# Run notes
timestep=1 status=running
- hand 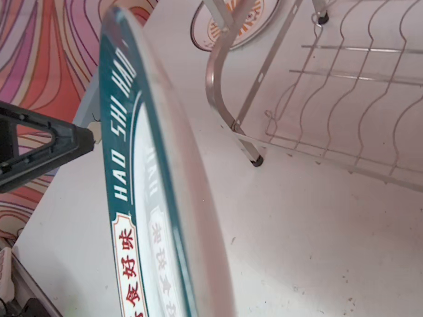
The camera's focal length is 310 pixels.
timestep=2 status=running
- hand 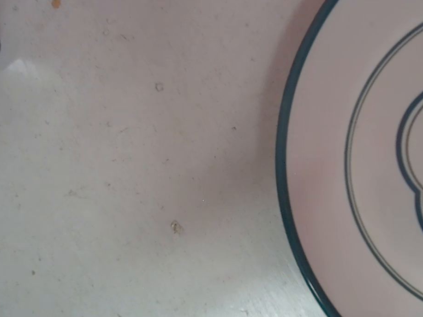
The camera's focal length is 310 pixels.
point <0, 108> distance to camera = 19.0 cm.
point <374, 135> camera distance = 13.9 cm.
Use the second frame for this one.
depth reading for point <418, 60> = 13.4 cm.
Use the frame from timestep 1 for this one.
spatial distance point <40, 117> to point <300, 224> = 27.4 cm.
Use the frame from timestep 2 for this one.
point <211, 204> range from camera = 16.1 cm.
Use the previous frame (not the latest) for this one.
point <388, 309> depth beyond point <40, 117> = 6.7 cm.
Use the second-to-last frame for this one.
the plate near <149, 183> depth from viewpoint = 17.6 cm.
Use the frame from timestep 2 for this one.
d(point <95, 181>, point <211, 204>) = 6.7 cm.
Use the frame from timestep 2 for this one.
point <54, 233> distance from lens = 18.2 cm.
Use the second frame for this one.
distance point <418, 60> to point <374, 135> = 3.5 cm.
